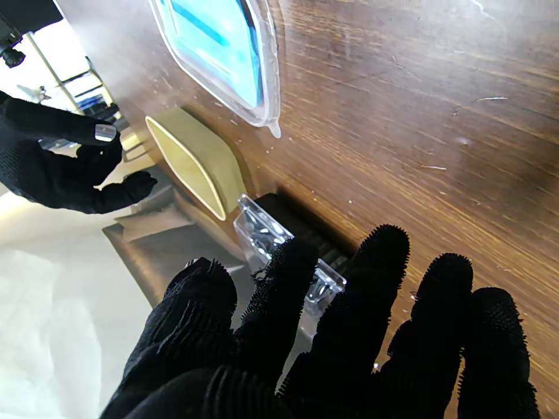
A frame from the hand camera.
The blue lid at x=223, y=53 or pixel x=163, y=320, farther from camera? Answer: blue lid at x=223, y=53
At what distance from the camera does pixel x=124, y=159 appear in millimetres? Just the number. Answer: 983
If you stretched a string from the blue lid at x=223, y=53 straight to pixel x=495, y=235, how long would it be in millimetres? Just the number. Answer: 229
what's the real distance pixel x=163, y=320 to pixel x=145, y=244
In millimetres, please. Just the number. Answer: 719
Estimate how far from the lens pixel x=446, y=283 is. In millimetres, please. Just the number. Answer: 111
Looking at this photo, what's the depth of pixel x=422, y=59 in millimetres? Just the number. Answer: 132
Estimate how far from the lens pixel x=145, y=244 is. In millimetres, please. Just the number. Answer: 752
